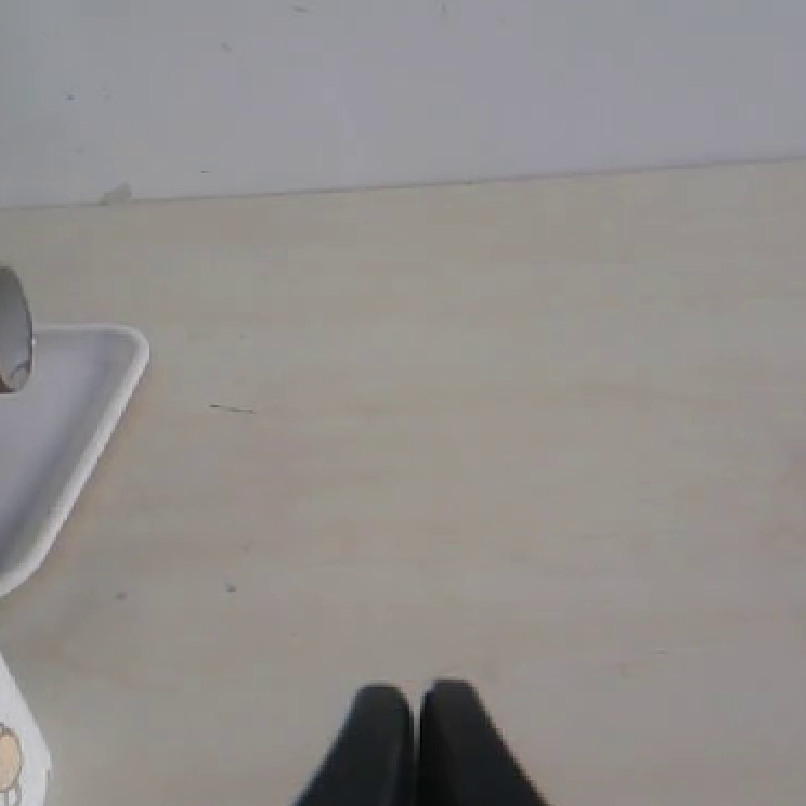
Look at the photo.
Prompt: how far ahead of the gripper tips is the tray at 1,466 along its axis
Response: 318 mm in the pointing direction.

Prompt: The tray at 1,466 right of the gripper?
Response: No

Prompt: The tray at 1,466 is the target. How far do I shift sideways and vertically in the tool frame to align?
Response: Go 171 mm to the left and 80 mm down.

